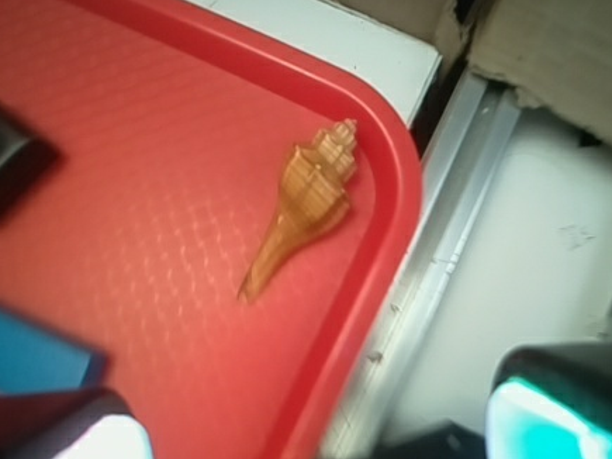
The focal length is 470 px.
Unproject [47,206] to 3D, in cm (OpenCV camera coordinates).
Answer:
(-11.4, -1.0, 20.4)

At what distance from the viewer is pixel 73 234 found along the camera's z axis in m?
0.202

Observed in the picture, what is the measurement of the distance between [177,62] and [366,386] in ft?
0.546

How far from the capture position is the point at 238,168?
208 millimetres

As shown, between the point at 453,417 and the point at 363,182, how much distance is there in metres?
0.109

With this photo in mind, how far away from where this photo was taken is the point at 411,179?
18.8 cm

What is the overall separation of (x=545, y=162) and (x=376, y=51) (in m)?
0.097

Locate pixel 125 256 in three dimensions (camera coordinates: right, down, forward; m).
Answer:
(-0.077, 0.012, 0.200)

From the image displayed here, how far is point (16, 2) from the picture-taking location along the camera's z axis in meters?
0.224

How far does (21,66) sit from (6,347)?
129 millimetres

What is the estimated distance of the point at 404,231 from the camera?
0.605 feet

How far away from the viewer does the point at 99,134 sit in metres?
0.211

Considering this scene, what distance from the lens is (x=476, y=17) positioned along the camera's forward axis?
20.3 cm

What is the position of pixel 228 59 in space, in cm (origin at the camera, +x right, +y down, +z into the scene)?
(-3.4, -7.5, 20.9)

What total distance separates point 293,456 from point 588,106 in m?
0.190

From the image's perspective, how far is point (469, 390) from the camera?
19.6 cm

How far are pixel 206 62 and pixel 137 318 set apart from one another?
0.119 m

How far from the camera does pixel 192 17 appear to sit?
0.202 meters
